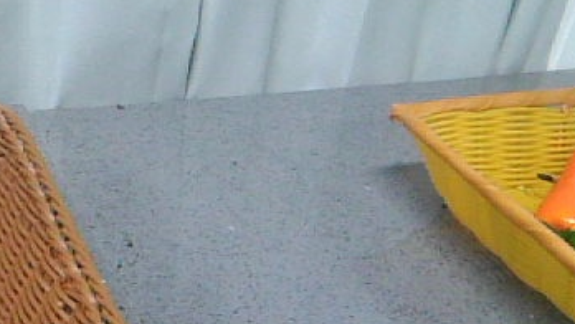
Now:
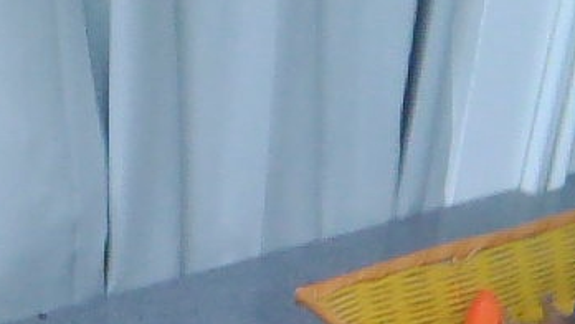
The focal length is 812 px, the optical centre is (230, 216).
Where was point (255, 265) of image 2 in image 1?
[340, 95]
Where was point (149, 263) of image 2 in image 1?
[234, 74]
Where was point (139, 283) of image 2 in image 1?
[220, 93]
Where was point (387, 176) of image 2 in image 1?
[493, 24]
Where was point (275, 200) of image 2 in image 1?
[372, 30]
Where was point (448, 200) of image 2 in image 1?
[551, 66]
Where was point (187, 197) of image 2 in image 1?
[282, 10]
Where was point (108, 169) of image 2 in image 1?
out of view
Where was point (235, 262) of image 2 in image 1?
[320, 89]
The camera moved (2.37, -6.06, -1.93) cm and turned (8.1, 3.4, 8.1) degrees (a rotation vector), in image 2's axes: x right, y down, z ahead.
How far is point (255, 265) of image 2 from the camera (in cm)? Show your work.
In image 1: (340, 95)
Lens distortion: small
Without the rotation = (340, 95) rotated by (-8.1, -3.4, -8.1) degrees = (281, 200)
Parallax in y = 200 − 265 = -65 px
Pixels from centre = 200 − 216 = -16 px
Depth = (focal length × move down − pixels from centre × move ahead) ÷ parallax = (812 × (-6.06) − (-16) × (-1.93)) ÷ (-65) = (-4920.72 − 30.88) ÷ (-65) = -4951.6 ÷ (-65) = 76.2 cm
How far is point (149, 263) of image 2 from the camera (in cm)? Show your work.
In image 1: (234, 74)
Lens distortion: small
Without the rotation = (234, 74) rotated by (-8.1, -3.4, -8.1) degrees = (174, 194)
Parallax in y = 194 − 263 = -69 px
Pixels from centre = 194 − 216 = -22 px
Depth = (focal length × move down − pixels from centre × move ahead) ÷ parallax = (812 × (-6.06) − (-22) × (-1.93)) ÷ (-69) = (-4920.72 − 42.46) ÷ (-69) = -4963.18 ÷ (-69) = 71.9 cm
